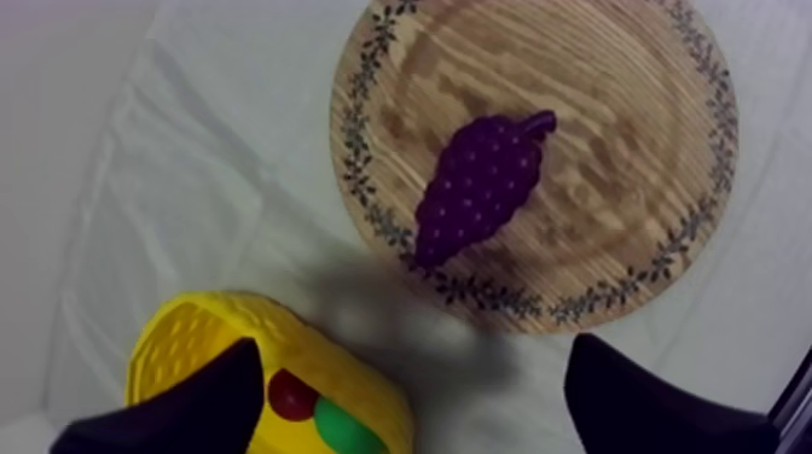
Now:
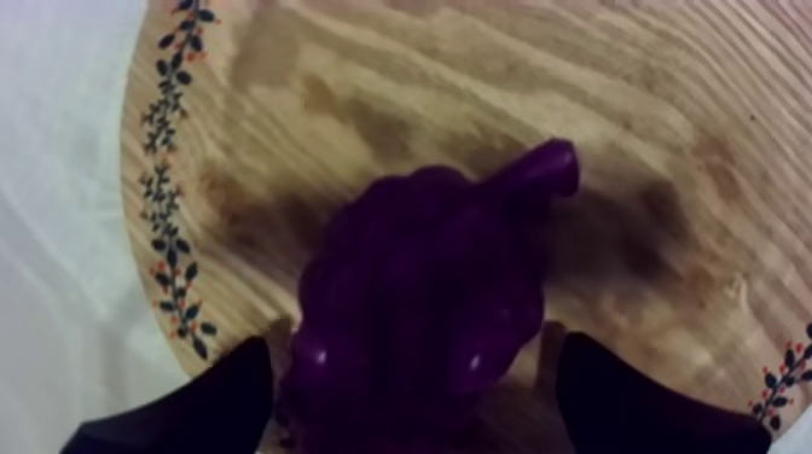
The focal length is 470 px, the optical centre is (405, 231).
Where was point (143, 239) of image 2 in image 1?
[339, 141]
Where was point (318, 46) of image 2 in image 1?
[449, 62]
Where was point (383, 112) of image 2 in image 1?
[476, 95]
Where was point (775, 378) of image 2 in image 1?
[663, 245]
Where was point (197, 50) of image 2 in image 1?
[385, 52]
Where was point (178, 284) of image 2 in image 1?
[357, 165]
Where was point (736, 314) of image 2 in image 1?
[637, 208]
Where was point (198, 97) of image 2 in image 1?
[384, 75]
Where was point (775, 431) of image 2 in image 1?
[667, 280]
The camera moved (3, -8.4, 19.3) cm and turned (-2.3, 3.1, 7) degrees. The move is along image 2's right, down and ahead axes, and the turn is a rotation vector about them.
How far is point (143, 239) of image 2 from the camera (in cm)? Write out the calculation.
In image 1: (339, 141)
Lens distortion: too large to triangulate
Depth by eye ≈ 18.5 cm
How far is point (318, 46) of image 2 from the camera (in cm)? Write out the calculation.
In image 1: (449, 62)
Lens distortion: too large to triangulate
Depth by eye ≈ 15.9 cm
